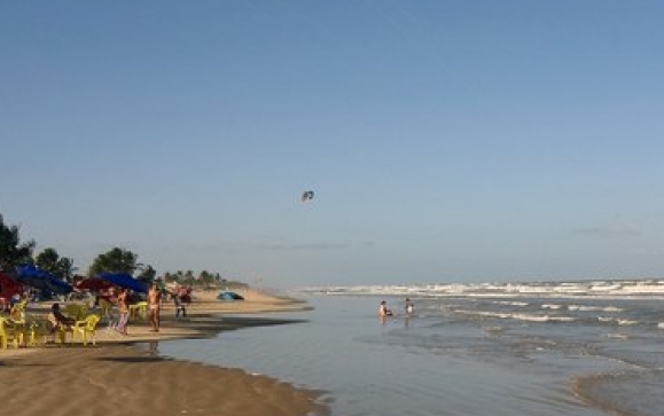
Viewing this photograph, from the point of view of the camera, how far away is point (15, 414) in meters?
9.33

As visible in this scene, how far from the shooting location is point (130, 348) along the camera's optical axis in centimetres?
1950

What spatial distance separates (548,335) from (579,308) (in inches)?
898

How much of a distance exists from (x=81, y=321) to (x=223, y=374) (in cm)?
780

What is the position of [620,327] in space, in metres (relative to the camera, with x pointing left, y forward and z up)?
(-11.85, 31.19, -4.88)

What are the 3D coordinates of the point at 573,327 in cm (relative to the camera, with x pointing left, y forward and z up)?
(-996, 3142, -489)

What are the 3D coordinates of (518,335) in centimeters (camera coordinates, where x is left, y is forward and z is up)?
(-653, 2680, -441)

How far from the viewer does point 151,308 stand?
1033 inches

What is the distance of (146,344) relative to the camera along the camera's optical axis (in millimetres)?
21244

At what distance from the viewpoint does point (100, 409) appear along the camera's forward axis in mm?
9835

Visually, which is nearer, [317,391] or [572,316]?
[317,391]

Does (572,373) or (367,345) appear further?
(367,345)

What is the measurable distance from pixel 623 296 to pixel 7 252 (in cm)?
5397

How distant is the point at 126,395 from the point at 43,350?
831cm

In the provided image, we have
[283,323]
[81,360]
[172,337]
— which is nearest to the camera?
[81,360]

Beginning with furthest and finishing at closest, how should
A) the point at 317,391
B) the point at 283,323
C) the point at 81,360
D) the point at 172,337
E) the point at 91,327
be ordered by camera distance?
the point at 283,323 > the point at 172,337 > the point at 91,327 > the point at 81,360 > the point at 317,391

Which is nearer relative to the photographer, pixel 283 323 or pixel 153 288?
pixel 153 288

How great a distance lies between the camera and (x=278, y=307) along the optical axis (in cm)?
5599

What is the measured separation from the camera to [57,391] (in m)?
11.3

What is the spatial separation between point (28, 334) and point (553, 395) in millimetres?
13273

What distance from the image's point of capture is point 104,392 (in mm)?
11401

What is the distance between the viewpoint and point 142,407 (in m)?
10.2

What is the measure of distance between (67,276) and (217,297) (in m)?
13.4
